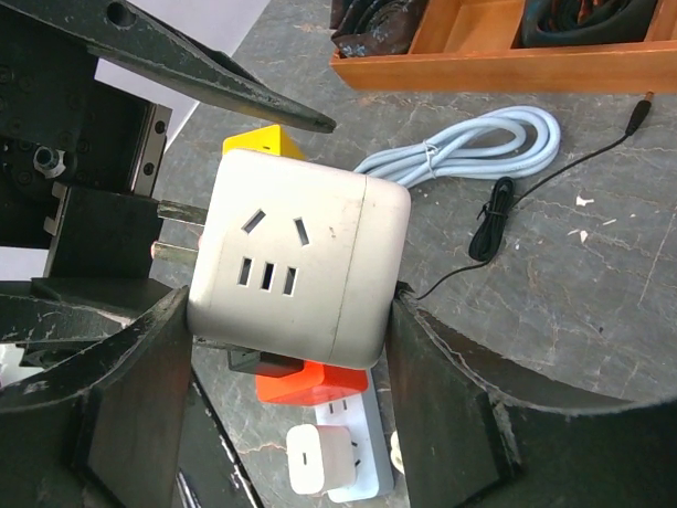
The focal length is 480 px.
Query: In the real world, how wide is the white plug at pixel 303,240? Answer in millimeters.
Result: 56
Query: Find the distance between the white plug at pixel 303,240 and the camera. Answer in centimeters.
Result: 13.4
